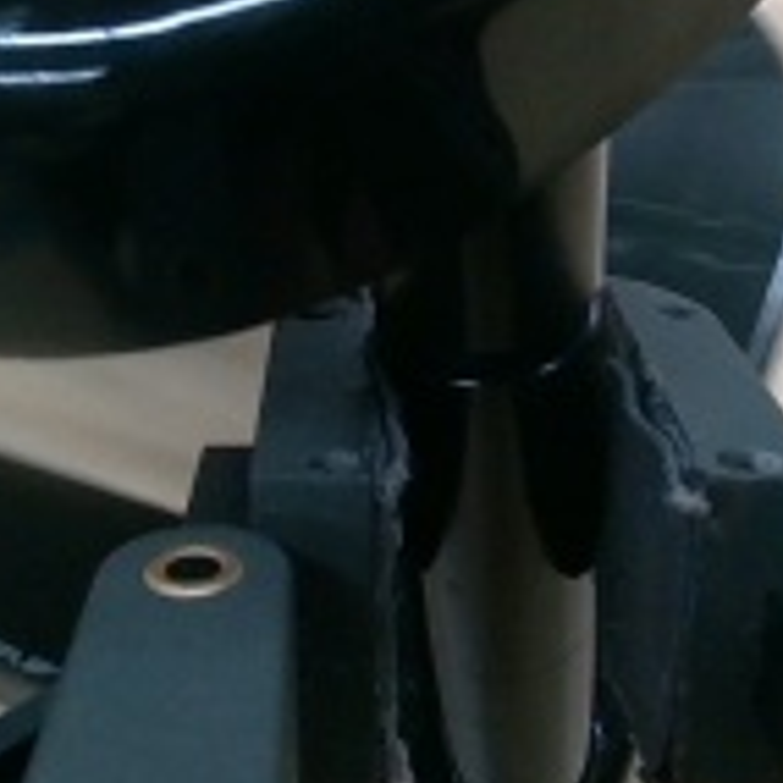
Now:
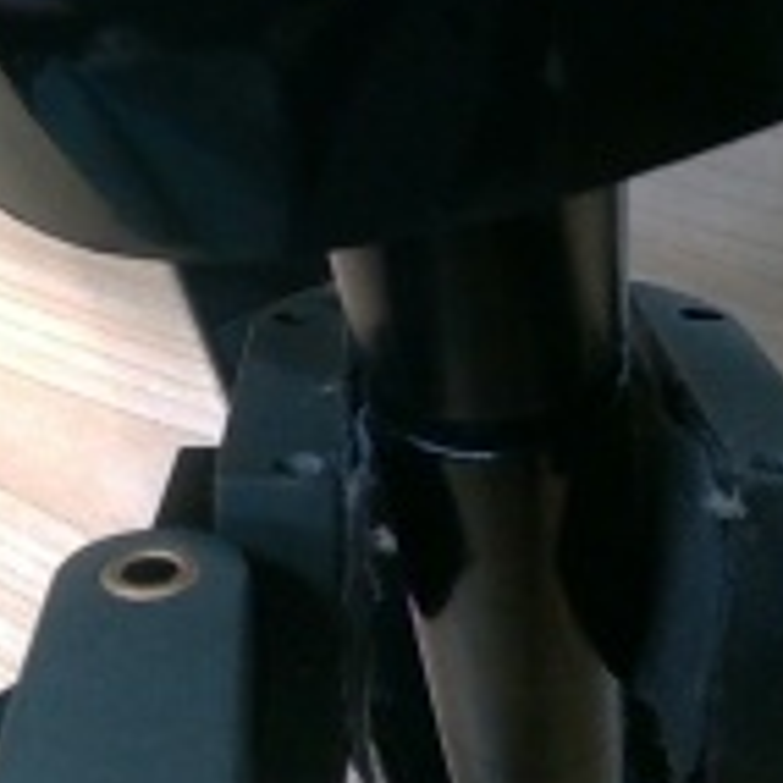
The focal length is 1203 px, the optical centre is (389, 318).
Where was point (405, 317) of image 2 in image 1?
on the gripper
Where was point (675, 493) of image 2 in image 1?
on the gripper
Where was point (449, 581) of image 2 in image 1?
on the gripper
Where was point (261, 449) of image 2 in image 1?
on the gripper
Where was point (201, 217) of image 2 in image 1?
on the gripper
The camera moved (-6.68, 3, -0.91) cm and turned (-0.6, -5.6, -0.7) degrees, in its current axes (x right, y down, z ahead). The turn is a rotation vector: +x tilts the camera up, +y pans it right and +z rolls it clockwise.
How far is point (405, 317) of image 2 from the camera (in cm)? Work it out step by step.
Match in image 1: it moves with the camera, so can't triangulate
Depth by eye ≈ 7.6 cm
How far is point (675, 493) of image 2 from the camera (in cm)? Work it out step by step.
Match in image 1: it moves with the camera, so can't triangulate
Depth by eye ≈ 7.8 cm
